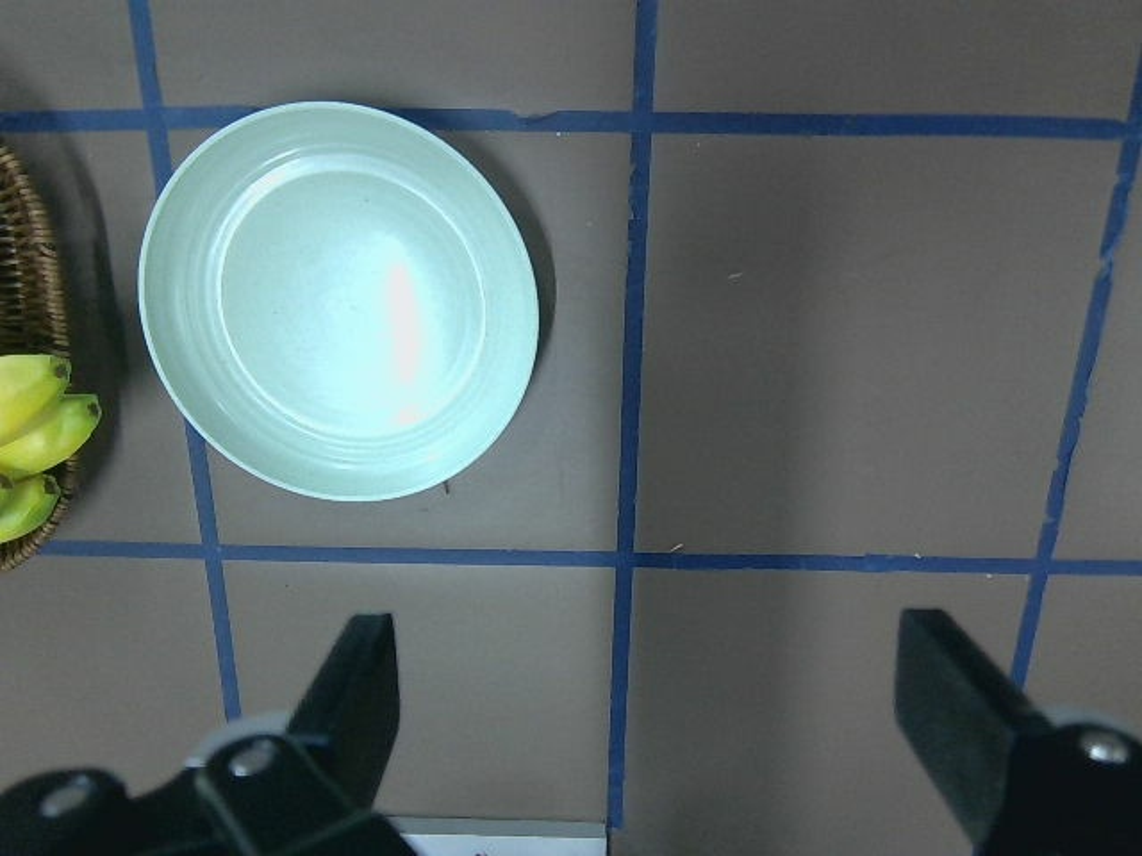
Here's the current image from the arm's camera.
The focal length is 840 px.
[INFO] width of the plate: 19.5 cm
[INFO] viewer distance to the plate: 42.6 cm
